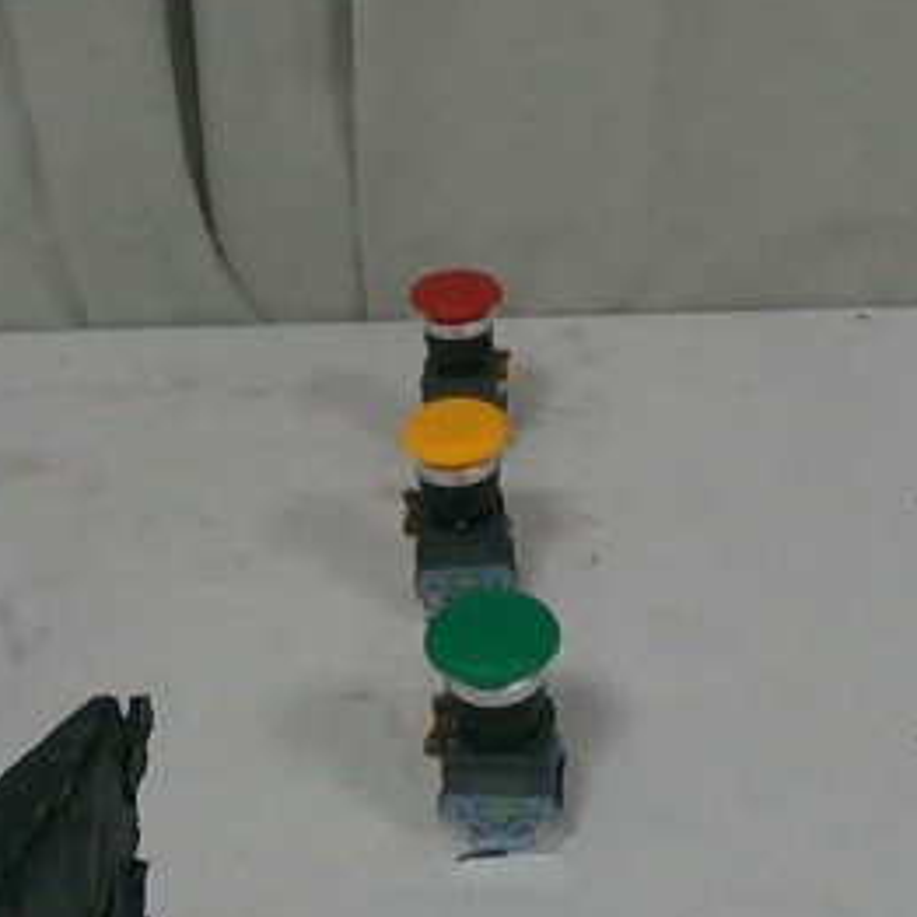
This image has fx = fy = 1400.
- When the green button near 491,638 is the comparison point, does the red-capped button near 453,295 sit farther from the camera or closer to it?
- Farther
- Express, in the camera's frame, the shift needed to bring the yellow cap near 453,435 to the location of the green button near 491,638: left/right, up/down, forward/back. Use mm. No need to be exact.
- 16 millimeters right, 53 millimeters down, 92 millimeters back
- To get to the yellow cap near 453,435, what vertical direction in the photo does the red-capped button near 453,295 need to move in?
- Down
